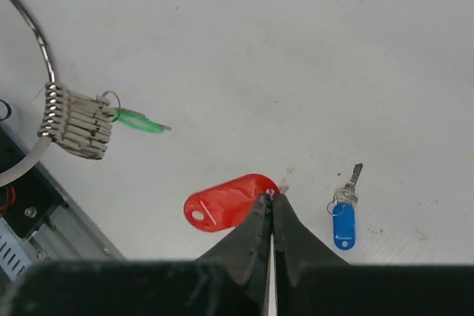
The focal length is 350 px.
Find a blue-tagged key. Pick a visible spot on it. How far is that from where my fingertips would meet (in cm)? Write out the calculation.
Where the fingertips would meet: at (272, 200), depth ≈ 14.9 cm
Blue-tagged key: at (345, 199), depth ≈ 37.0 cm
Ahead = object depth - fingertip depth = 37.0 - 14.9 = 22.1 cm
Right of the fingertips ≈ 7.4 cm
Down from the fingertips ≈ 2.5 cm
Straight-line distance = sqrt(ahead^2 + right^2 + down^2) = sqrt(22.1^2 + 7.4^2 + 2.5^2) = 23.4 cm
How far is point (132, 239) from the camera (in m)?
0.411
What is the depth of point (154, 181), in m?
0.420
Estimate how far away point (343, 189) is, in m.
0.373
